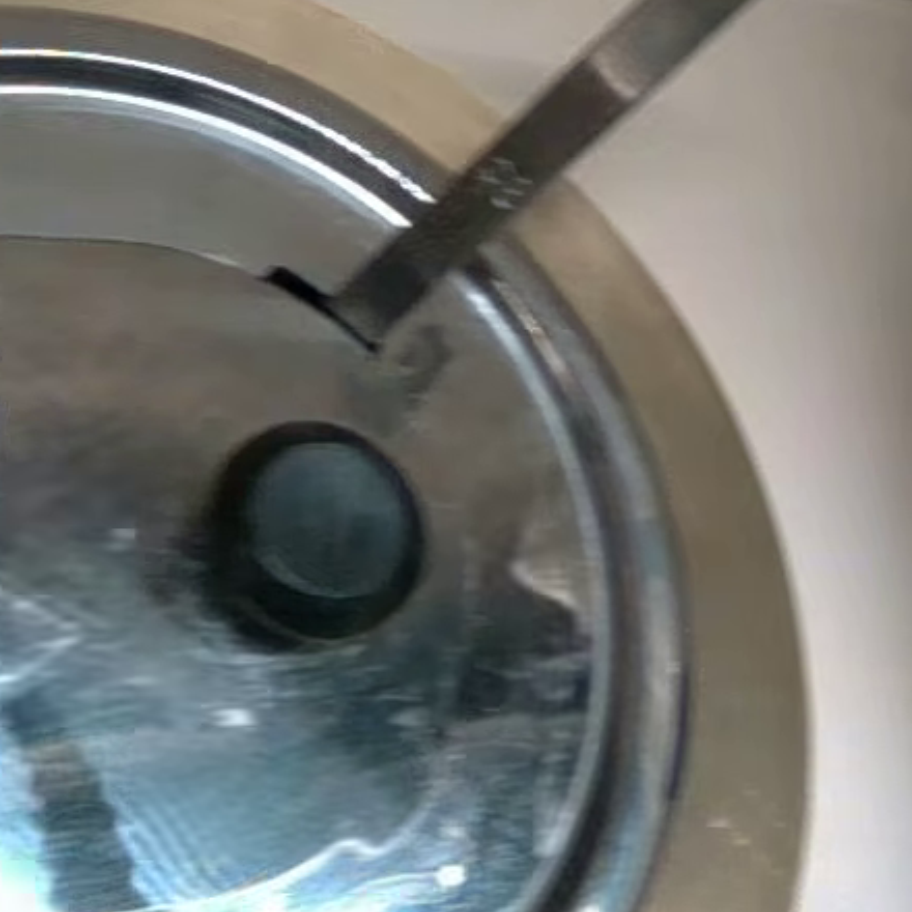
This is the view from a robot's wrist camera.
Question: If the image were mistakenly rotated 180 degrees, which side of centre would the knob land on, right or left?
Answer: right

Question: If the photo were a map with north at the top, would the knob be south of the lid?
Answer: no

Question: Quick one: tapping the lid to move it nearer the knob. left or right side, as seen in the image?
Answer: left

